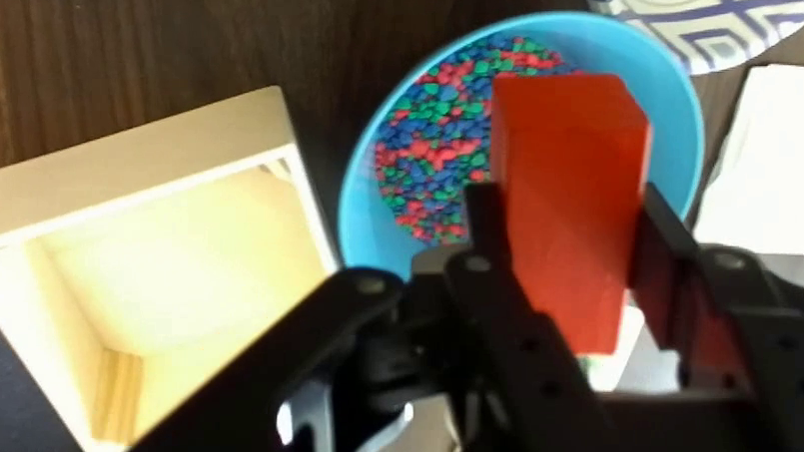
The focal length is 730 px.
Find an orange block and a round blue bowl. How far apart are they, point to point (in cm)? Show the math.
Orange block: pixel (571, 136), depth ≈ 14.8 cm
Round blue bowl: pixel (602, 46), depth ≈ 33.8 cm
Gap across the image ≈ 6.6 cm
Depth gap = 33.8 - 14.8 = 19.0 cm
Total distance = √(gap across the image² + depth gap²) = √(6.6² + 19.0²) = 20.1 cm
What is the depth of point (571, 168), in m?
0.15
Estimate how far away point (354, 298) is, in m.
0.12
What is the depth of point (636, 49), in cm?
32.4
